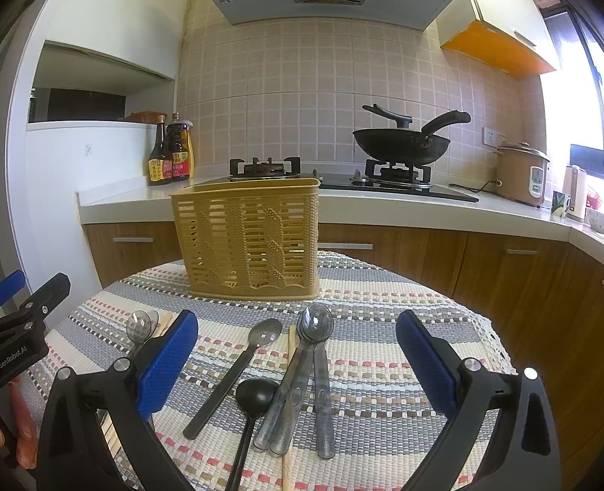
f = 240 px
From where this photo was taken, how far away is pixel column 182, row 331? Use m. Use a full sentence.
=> The range from the camera to pixel column 182, row 331 is 0.092 m.
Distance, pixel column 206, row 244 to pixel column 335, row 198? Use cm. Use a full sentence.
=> The Euclidean distance from pixel column 206, row 244 to pixel column 335, row 198 measures 23.7 cm.
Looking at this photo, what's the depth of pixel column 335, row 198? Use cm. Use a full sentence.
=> From where the picture was taken, pixel column 335, row 198 is about 42.0 cm away.
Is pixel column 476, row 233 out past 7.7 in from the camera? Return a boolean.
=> True
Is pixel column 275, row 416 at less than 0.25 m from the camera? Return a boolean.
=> True
